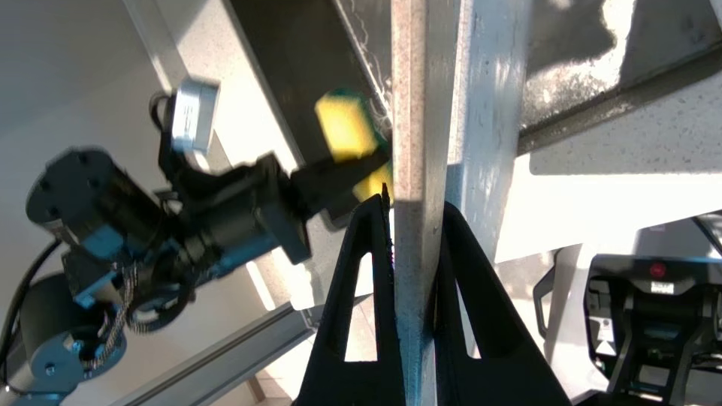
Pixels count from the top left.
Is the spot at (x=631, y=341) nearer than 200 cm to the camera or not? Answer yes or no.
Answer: yes
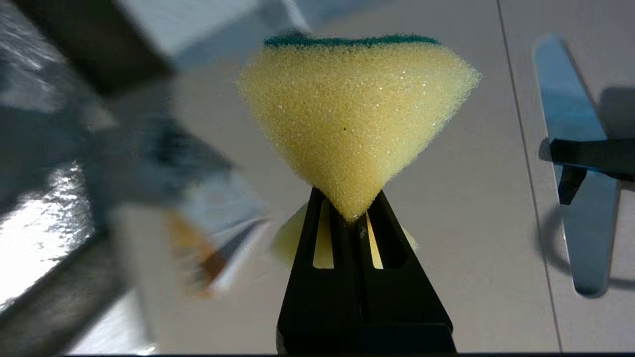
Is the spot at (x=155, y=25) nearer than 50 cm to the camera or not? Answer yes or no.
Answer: yes
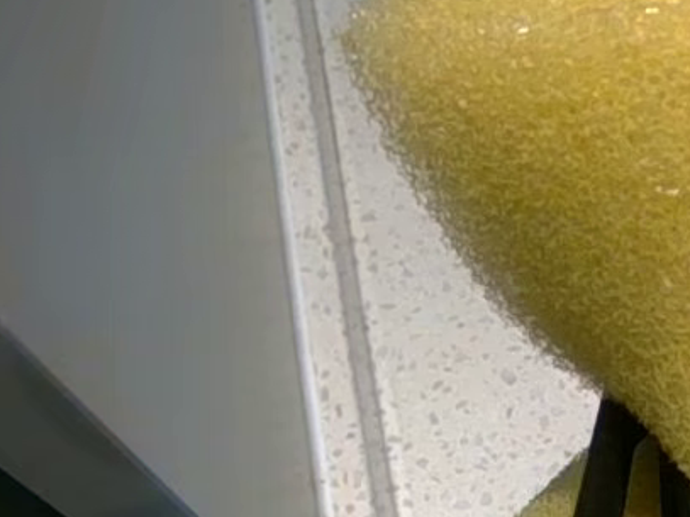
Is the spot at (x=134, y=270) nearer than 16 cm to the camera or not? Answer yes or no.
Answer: no
